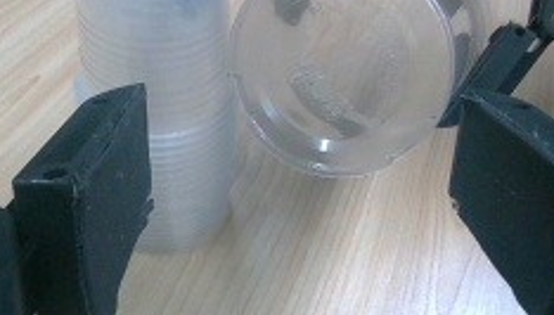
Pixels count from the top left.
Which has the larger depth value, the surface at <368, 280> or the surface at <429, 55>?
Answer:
the surface at <368, 280>
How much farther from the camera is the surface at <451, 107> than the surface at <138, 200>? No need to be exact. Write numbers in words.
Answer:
three inches
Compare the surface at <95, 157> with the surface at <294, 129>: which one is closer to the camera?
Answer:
the surface at <95, 157>
